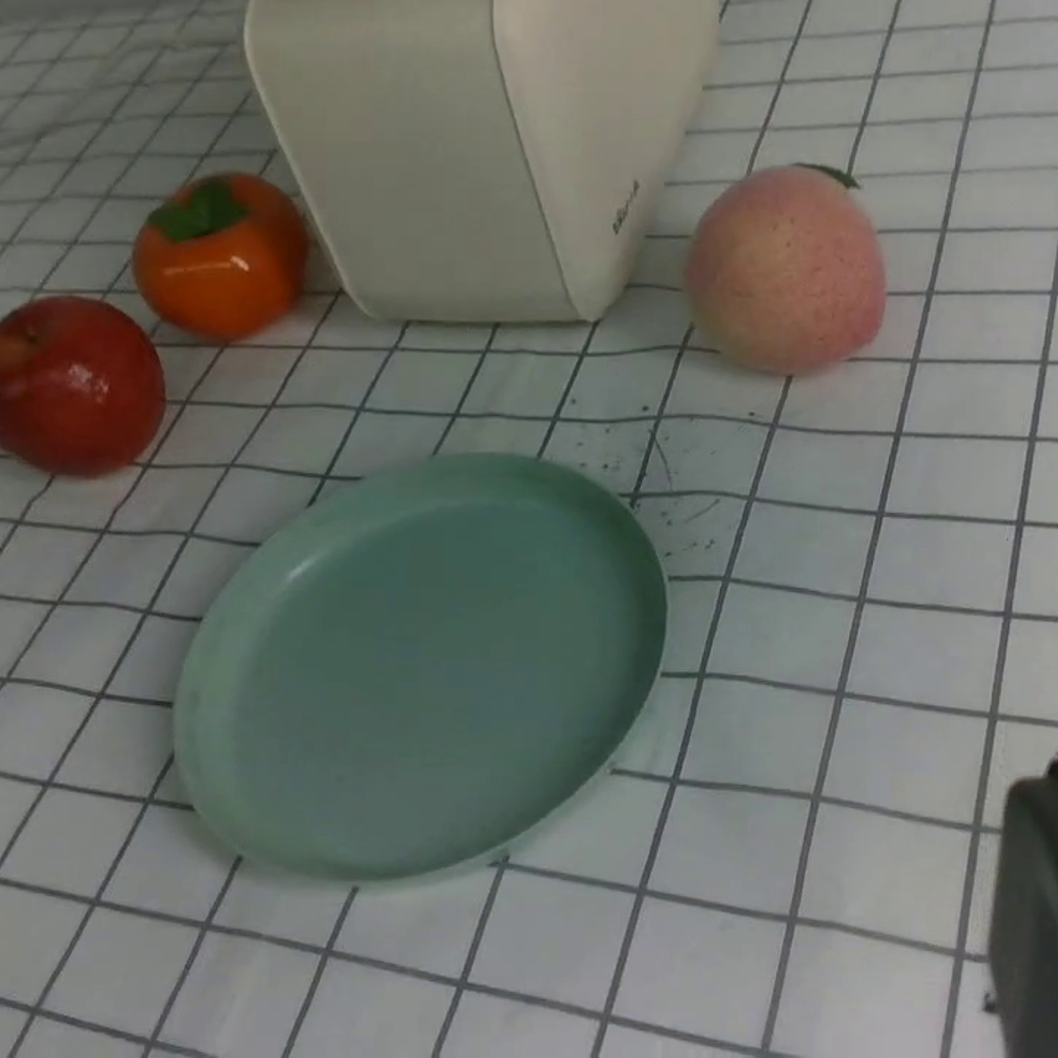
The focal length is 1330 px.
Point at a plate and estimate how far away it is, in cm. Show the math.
Position in the image: (423, 663)
Opposite edges: (213, 831), (627, 506)
Size in pixels = √((627 − 213)² + (831 − 506)²) = 526 px
True size ≈ 18.7 cm
Depth = focal length × true size / size in pixels = 1330 × 18.7 / 526 = 47.3 cm
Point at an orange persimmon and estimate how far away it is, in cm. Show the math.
Position in the image: (221, 247)
Opposite edges: (179, 191), (268, 325)
Size in pixels = √((268 − 179)² + (325 − 191)²) = 161 px
True size ≈ 7.8 cm
Depth = focal length × true size / size in pixels = 1330 × 7.8 / 161 = 64.4 cm
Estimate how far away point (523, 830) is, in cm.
42.2
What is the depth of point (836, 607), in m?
0.46
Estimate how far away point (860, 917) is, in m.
0.39
